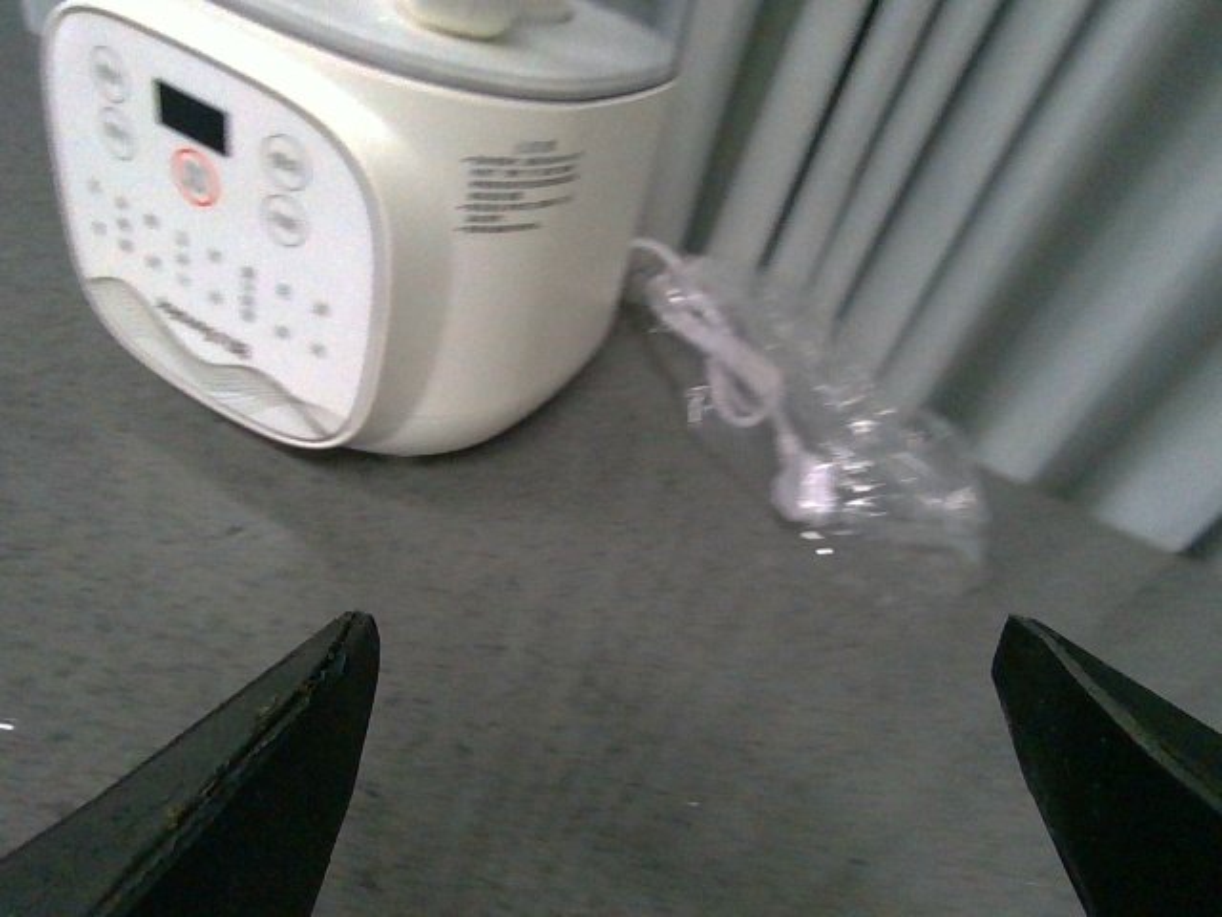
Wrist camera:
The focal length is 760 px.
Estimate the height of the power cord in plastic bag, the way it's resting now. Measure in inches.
It stands 2.2 inches high.
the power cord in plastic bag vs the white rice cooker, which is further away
My answer is the power cord in plastic bag.
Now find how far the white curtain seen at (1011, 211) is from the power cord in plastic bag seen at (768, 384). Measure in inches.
I get 6.2 inches.
